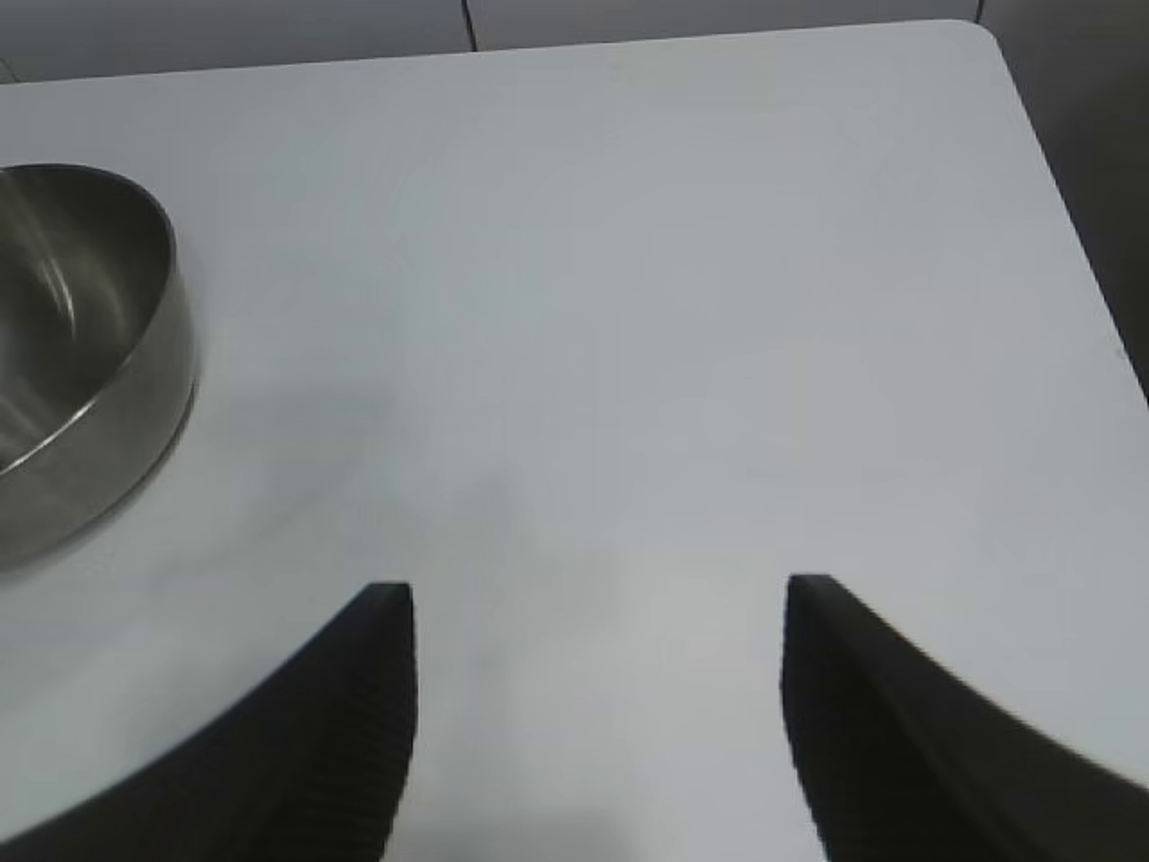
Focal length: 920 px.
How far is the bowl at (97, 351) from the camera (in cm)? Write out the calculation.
Physical size ~ 15.3 cm
Edge pixels: (97, 171), (97, 516)
Apparent size = 516 - 171 = 345 px
Distance from the camera = focal length * physical size / apparent size = 920 * 15.3 / 345 = 40.8 cm
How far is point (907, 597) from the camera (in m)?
0.341
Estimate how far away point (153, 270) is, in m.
0.412
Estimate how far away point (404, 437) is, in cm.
40.2
